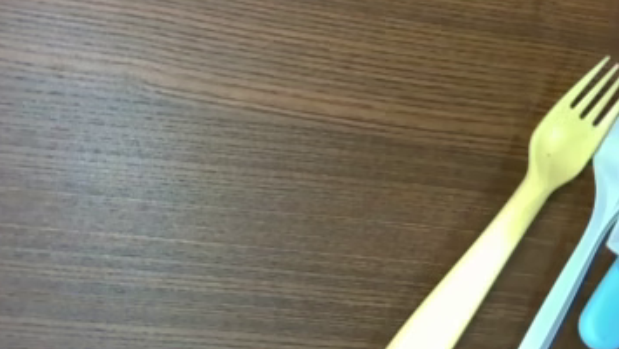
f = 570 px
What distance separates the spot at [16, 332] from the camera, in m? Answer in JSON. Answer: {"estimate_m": 0.233}
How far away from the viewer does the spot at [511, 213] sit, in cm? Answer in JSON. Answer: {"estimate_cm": 21.6}
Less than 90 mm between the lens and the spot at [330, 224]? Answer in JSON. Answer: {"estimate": false}
